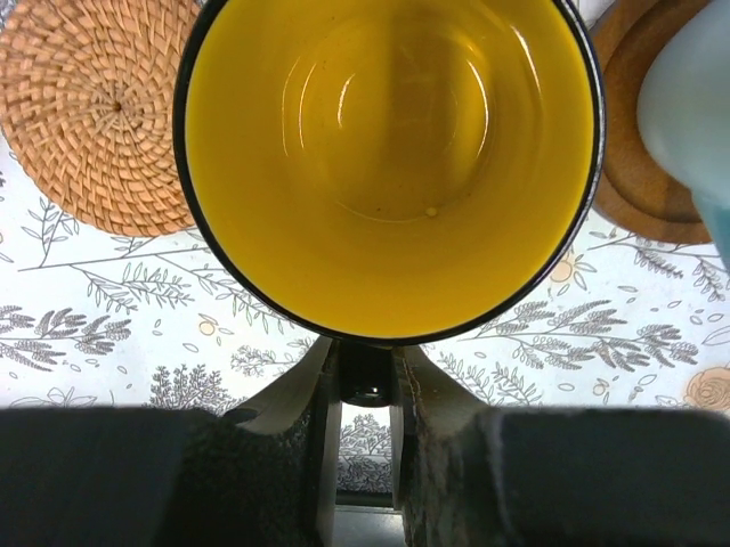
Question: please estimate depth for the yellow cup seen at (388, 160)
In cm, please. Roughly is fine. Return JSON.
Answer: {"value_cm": 17}

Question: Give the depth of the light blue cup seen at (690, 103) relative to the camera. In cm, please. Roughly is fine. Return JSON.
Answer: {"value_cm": 13}

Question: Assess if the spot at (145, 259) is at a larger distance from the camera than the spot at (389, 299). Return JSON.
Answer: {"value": true}

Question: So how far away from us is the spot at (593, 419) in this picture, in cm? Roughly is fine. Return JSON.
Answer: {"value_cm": 3}

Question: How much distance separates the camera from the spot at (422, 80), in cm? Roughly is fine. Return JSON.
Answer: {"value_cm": 16}

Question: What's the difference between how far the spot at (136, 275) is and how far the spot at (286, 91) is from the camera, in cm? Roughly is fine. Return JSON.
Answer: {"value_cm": 8}

